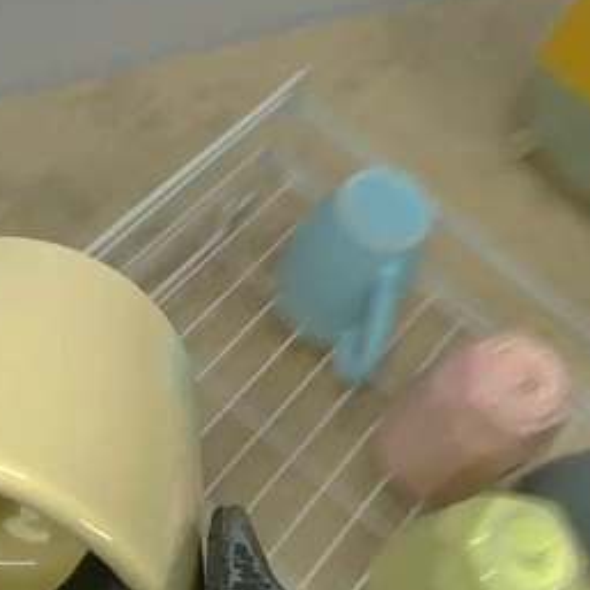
Q: To drag the grey-blue cup at (352, 258) away from the pink cup at (490, 405), should I pull it rightward in the picture?
A: no
Q: If you traced a finger across the picture starting from its left side, would it hit the grey-blue cup at (352, 258) after the pink cup at (490, 405)?
A: no
